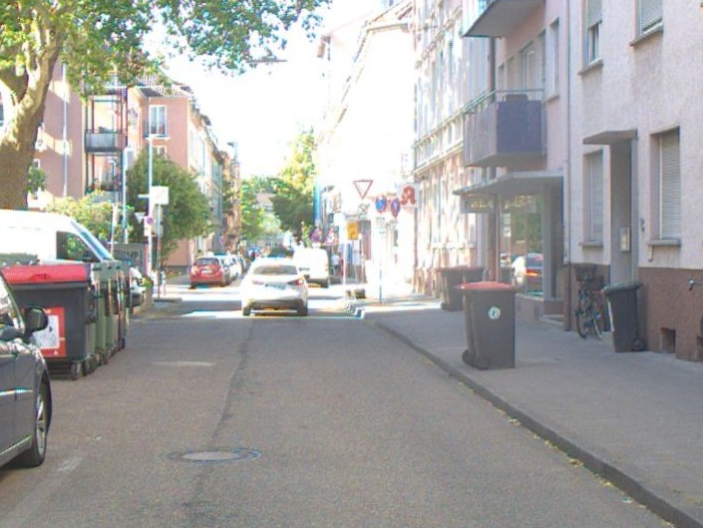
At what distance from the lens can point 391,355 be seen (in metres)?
25.0

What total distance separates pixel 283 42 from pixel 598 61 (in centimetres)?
2867

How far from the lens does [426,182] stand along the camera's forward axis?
55.6m

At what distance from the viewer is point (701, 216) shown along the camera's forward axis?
65.5ft

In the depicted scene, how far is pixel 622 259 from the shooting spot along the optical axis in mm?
24598

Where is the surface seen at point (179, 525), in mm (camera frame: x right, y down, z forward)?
(-985, 1428, 9215)

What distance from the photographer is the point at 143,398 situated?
56.7ft

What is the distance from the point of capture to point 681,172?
68.9 ft

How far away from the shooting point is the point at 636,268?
911 inches

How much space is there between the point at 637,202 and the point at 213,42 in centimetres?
3484

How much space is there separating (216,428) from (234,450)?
5.19ft

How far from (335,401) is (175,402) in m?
1.68

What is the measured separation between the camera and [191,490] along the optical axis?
34.6 feet

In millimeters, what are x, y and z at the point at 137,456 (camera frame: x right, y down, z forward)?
(-1640, 1405, 12267)

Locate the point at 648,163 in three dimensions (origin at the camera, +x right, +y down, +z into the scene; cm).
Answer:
(415, -134, 2268)

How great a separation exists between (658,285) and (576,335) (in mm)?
3530

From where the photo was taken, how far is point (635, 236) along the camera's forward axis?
76.0 feet

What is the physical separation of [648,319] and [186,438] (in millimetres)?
10975
